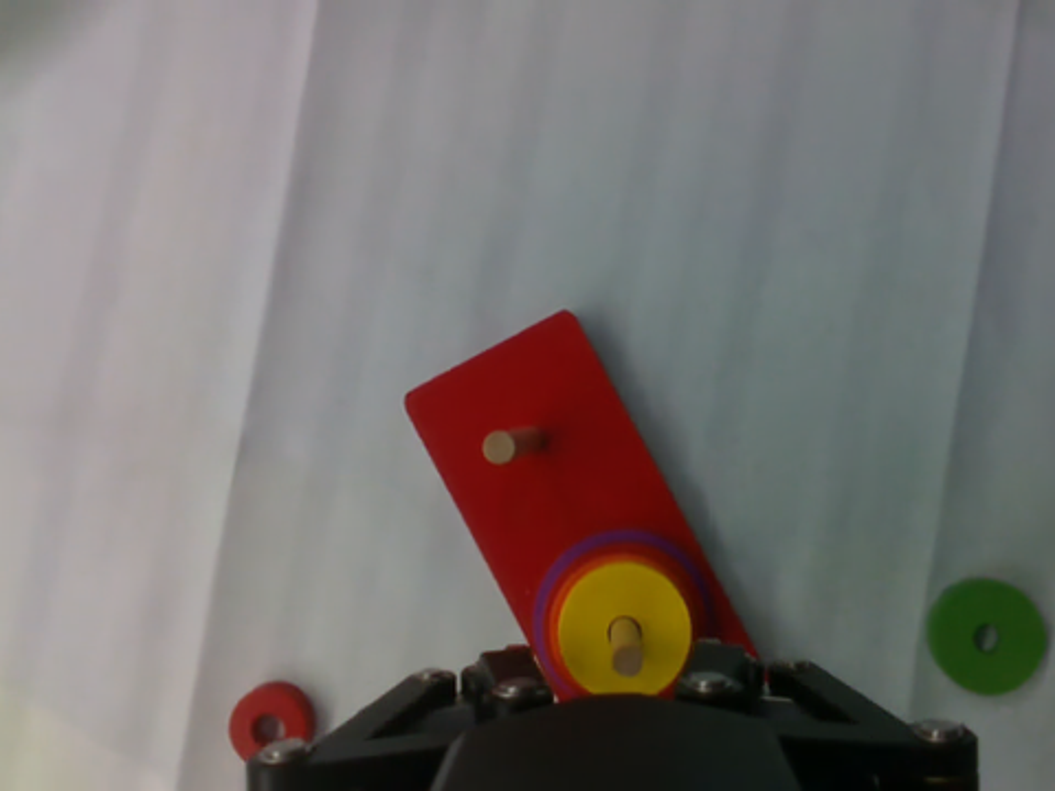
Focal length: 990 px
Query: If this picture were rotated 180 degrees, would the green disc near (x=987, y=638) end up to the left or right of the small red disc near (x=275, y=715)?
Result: left
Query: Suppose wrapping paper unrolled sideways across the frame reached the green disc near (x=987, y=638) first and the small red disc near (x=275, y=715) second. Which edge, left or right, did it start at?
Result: right
